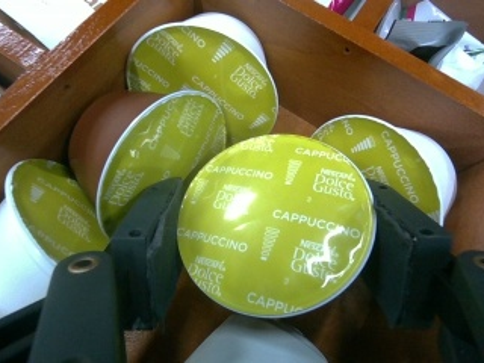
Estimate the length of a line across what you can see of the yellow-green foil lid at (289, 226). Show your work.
True span ~ 4.5 cm
Opposite edges: (179, 226), (374, 226)
Apparent span = 374 - 179 = 195 px
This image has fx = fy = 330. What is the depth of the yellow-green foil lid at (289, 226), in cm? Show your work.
Distance from the camera = focal length * true span / apparent span = 330 * 4.5 / 195 = 7.6 cm
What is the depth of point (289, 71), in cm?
12.6
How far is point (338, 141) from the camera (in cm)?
10.7
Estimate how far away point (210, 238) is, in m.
0.076
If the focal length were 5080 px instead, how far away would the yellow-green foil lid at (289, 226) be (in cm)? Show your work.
Distance from the camera = focal length * true span / apparent span = 5080 * 4.5 / 195 = 117.2 cm
